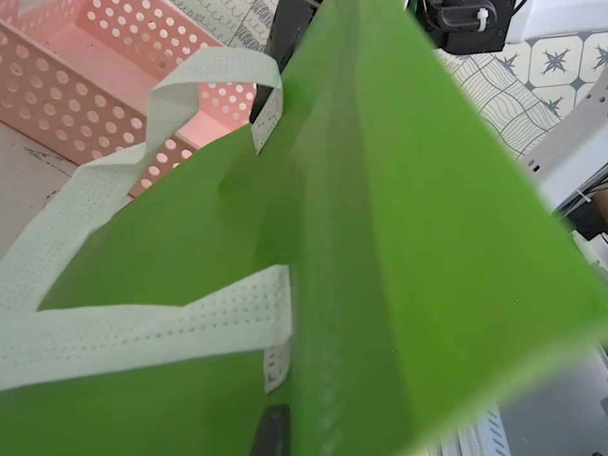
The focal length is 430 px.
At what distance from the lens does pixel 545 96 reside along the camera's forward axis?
30.75 inches

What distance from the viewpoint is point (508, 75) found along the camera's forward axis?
0.767 meters

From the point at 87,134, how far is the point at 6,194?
71mm

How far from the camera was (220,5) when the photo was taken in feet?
2.453

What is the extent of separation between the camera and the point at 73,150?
1.144ft

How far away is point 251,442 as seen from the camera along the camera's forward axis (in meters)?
0.095

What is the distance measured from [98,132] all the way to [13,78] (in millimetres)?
68

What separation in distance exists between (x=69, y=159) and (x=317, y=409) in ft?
1.169

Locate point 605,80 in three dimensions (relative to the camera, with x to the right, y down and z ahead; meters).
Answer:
(0.316, -0.147, 0.455)

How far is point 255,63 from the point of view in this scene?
0.595 feet

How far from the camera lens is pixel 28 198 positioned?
1.031ft

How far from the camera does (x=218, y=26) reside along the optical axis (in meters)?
0.769

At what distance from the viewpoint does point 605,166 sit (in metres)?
0.482

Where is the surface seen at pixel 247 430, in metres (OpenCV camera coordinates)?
(-0.012, 0.040, 0.097)

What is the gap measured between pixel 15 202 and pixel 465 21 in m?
0.360

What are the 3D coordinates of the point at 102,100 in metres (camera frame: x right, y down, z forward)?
(-0.154, -0.091, 0.318)
